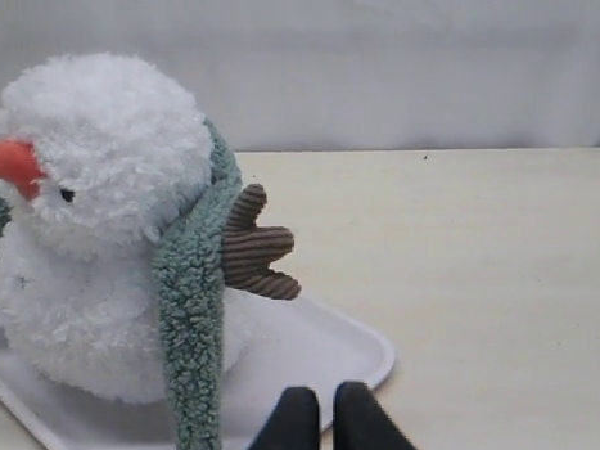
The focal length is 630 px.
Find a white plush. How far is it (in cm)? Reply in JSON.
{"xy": [117, 134], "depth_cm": 27.7}
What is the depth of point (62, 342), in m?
0.32
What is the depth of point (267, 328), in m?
0.44
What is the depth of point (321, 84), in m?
0.67
